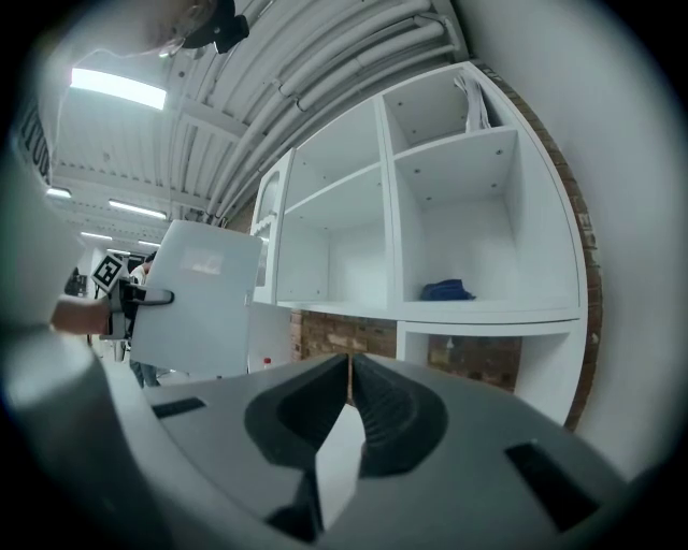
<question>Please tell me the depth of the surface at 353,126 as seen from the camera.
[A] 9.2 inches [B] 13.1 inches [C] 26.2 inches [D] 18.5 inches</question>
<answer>D</answer>
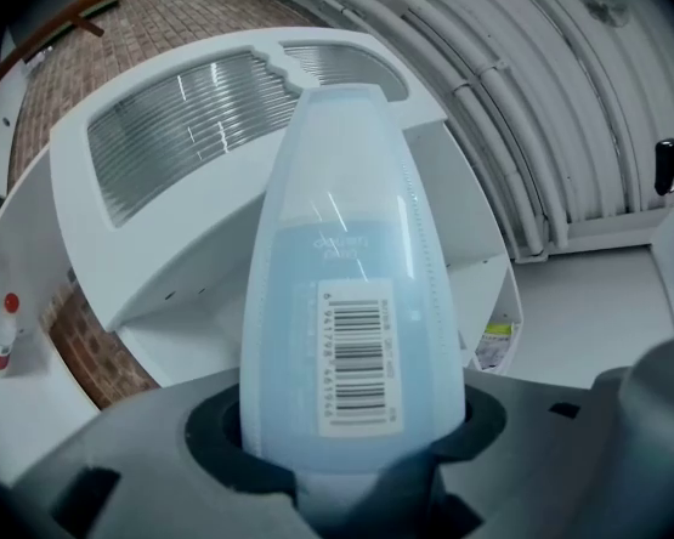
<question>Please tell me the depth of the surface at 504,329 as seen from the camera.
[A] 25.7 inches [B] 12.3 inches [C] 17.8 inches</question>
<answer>C</answer>
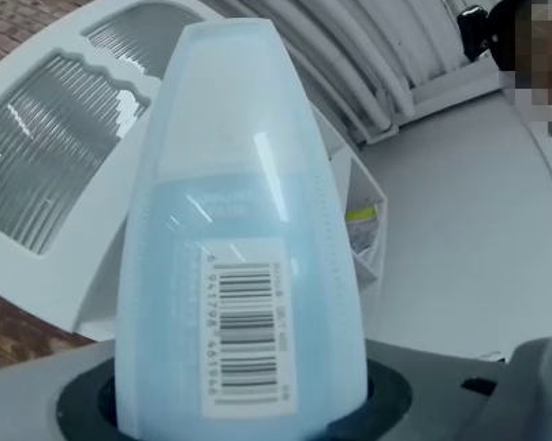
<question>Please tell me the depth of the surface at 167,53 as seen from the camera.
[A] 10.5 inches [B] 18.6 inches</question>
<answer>A</answer>
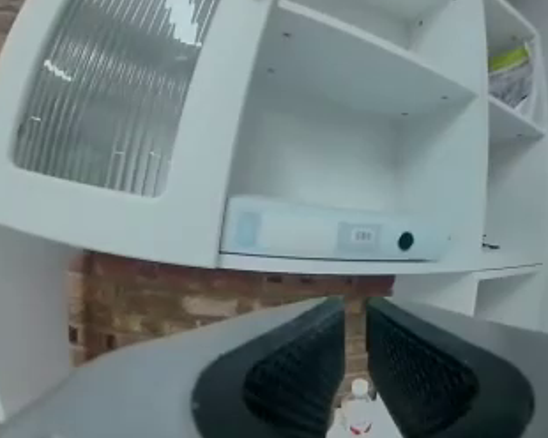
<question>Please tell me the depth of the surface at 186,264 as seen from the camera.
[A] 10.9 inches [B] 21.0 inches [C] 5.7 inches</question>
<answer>A</answer>
